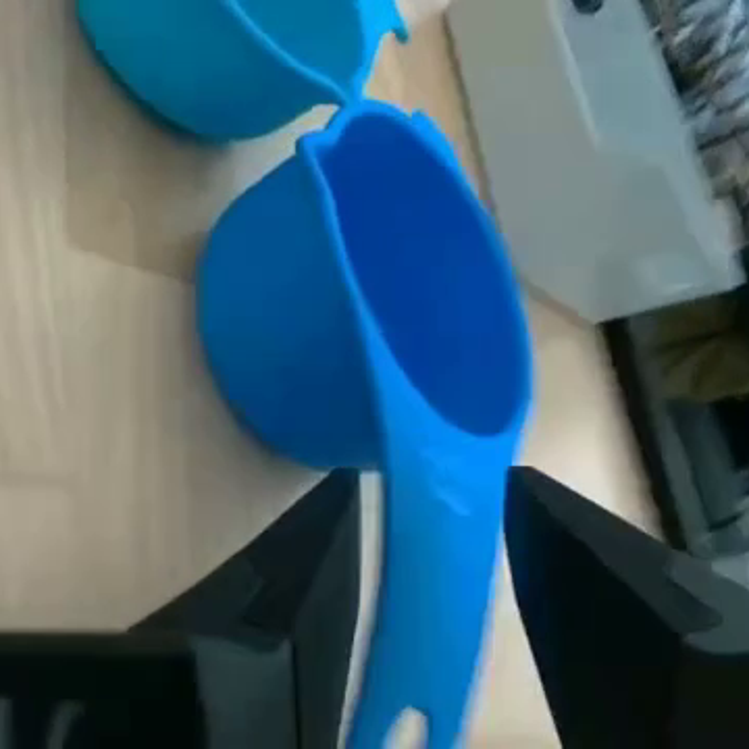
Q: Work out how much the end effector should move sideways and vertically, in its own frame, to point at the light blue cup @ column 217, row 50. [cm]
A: Move the gripper 3.7 centimetres left and 6.9 centimetres up.
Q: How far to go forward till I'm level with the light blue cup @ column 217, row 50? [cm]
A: 3.8 centimetres more.
